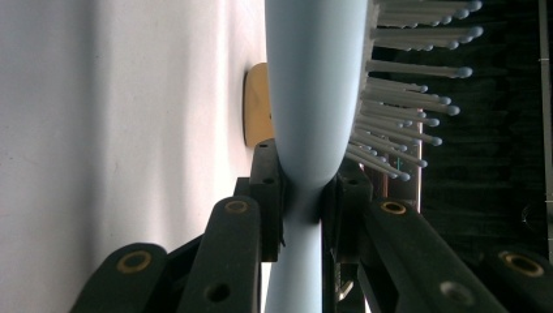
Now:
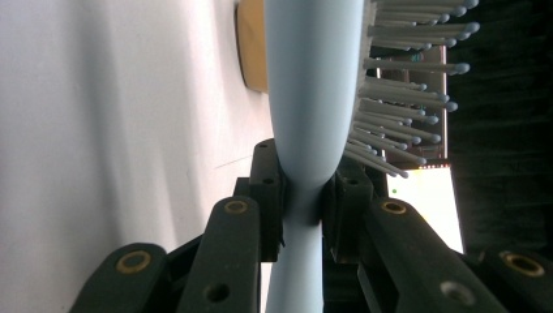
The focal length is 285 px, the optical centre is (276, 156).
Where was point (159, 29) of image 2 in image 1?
[184, 103]
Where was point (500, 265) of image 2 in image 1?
on the gripper
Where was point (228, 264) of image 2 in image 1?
on the gripper
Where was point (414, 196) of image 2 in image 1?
hidden
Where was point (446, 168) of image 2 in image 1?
hidden
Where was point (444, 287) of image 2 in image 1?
on the gripper
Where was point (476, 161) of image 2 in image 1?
[446, 218]
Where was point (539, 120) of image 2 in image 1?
[502, 186]
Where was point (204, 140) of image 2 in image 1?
[206, 200]
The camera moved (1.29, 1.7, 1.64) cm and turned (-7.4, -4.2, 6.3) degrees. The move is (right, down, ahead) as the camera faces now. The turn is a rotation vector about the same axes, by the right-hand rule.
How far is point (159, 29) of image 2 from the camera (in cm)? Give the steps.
Same point in image 1: (184, 103)
Lens distortion: small
Without the rotation = (184, 103) rotated by (7.4, 4.2, -6.3) degrees = (197, 75)
Shift in y = 75 - 29 = 46 px
Pixels from centre = 75 - 156 = -81 px
Depth = (focal length · move down - pixels from centre · move ahead) / shift = (285 · 1.7 - (-81) · 1.64) / 46 = (484.5 - (-132.84)) / 46 = 617.34 / 46 = 13.4 cm
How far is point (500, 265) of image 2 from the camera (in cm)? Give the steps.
Same point in image 1: it moves with the camera, so can't triangulate
Depth by eye ≈ 5.6 cm
